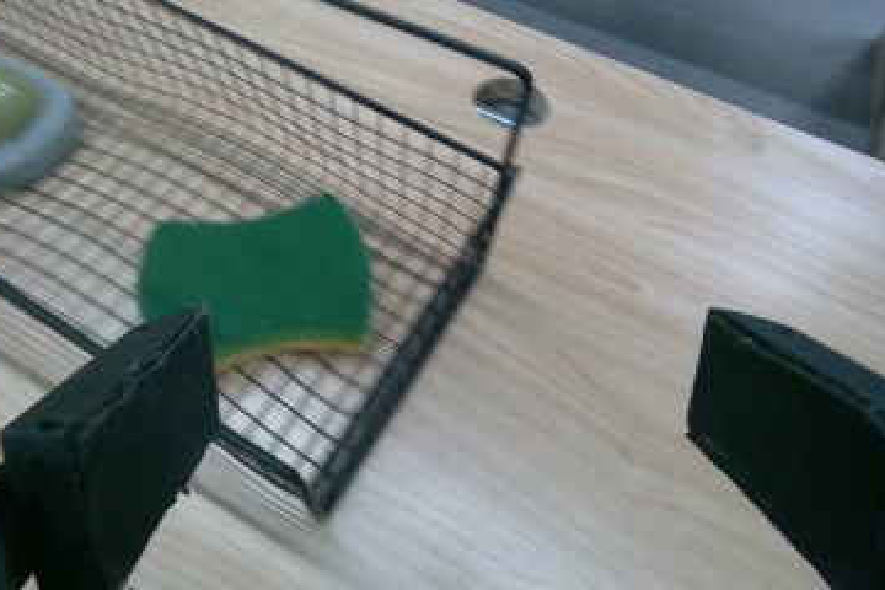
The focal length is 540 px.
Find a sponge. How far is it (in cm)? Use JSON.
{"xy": [256, 281], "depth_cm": 23.2}
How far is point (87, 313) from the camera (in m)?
0.246
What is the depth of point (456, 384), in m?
0.244
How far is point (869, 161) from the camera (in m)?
0.344
